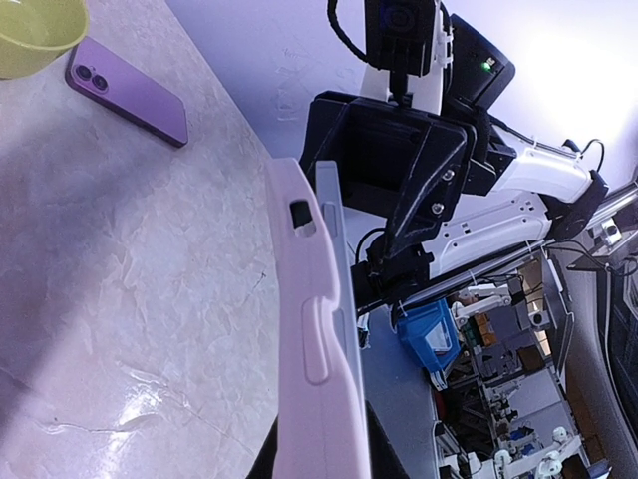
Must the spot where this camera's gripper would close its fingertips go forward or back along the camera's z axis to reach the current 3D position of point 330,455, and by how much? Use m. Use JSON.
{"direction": "back", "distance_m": 0.052}

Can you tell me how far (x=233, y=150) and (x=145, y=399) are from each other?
336 millimetres

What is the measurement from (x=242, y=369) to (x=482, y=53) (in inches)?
12.10

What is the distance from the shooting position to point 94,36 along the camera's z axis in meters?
0.253

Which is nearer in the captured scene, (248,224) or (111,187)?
(111,187)

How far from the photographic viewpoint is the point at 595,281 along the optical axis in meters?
3.594

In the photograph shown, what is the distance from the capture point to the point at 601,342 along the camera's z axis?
3.352 metres

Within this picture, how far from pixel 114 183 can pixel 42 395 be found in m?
0.160

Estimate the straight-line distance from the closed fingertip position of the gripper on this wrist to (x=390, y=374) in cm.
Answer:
55.6

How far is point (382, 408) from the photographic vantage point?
0.496 m

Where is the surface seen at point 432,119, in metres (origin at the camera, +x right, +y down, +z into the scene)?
(0.062, -0.067, 0.181)

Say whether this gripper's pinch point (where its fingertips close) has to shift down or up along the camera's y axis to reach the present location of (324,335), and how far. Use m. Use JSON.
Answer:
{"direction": "up", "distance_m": 0.035}

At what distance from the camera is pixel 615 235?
2.022 feet

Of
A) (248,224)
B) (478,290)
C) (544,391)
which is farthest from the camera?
(544,391)

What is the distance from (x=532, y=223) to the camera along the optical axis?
1.453 feet

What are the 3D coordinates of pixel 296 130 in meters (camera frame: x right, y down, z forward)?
(-0.043, -0.198, 0.615)

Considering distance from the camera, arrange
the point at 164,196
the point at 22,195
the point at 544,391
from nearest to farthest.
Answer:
the point at 22,195
the point at 164,196
the point at 544,391

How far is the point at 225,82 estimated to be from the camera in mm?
566

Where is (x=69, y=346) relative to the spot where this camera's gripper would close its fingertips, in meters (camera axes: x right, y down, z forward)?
(-0.135, 0.006, 0.055)

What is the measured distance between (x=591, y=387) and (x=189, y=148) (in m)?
4.942

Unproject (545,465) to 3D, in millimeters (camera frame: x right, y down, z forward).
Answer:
(602, 601, 667)

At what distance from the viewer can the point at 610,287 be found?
11.398 ft

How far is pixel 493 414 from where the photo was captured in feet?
9.448

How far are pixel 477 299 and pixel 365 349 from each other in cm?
94.7

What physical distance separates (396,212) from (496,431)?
11.463 feet

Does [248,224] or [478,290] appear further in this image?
[478,290]

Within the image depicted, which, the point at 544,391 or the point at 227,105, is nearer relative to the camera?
the point at 227,105
